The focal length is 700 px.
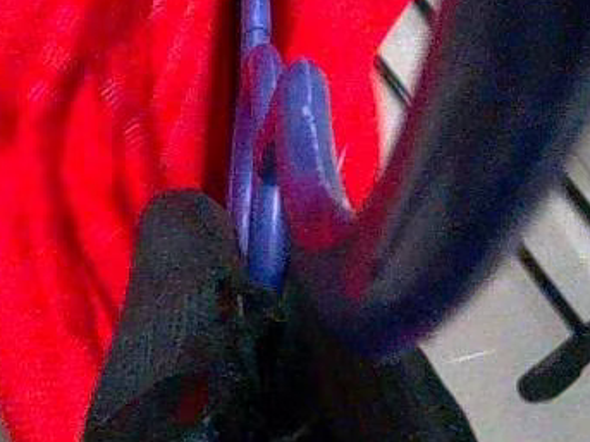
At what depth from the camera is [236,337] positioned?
0.202 ft

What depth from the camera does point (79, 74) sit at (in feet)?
0.400

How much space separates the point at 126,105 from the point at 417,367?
0.086 m

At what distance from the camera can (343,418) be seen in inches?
2.47

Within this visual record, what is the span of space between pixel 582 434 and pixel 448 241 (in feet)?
3.180

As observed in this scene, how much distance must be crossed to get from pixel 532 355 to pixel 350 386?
0.941 metres

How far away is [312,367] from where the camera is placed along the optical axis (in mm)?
66

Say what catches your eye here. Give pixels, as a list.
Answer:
- purple hanger [257,45]

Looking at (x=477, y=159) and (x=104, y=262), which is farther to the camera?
(x=104, y=262)

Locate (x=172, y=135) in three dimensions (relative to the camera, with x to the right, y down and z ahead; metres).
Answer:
(-0.024, -0.017, 0.134)

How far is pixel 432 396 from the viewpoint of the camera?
66 millimetres

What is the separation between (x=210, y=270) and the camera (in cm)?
6.8

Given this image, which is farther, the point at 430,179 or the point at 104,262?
the point at 104,262

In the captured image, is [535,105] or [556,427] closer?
[535,105]

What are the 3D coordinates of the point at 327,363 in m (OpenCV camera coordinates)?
(0.003, 0.013, 0.065)

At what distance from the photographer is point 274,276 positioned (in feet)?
0.285

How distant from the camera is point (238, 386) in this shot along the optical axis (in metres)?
0.059

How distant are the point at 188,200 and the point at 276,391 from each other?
25mm
